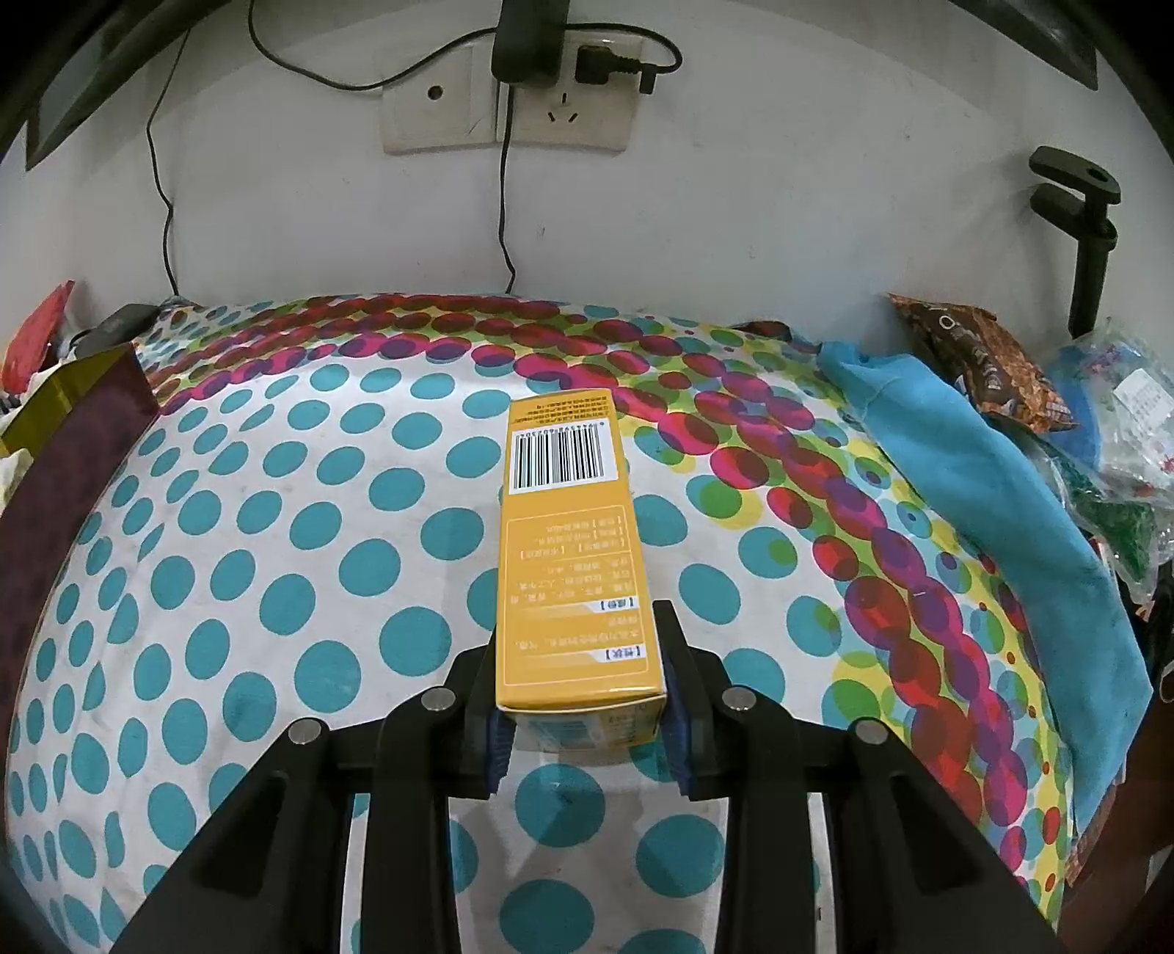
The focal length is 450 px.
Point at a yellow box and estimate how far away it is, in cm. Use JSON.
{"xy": [580, 677], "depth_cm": 7.4}
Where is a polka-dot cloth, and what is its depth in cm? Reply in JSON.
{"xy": [291, 548], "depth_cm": 15.1}
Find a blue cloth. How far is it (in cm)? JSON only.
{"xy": [968, 472], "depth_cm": 17.0}
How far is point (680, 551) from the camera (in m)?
0.165
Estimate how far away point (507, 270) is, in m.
0.299
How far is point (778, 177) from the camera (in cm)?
22.1
